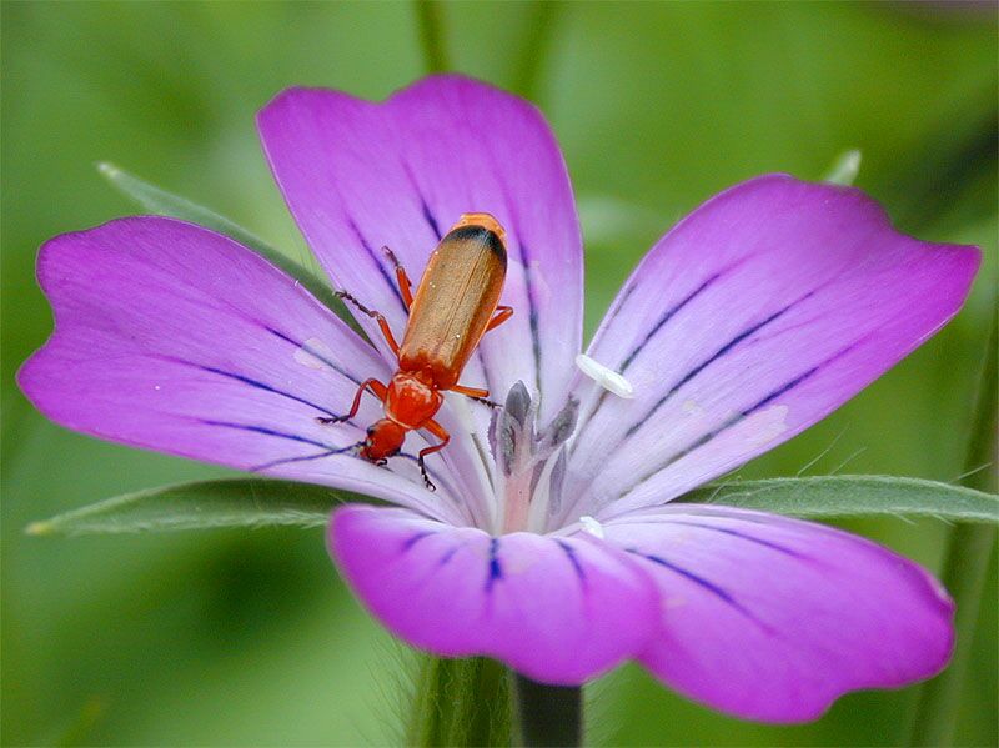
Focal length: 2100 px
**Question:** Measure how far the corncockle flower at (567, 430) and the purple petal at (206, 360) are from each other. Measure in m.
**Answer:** 0.015 m

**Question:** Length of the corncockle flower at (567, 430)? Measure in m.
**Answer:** 0.038 m

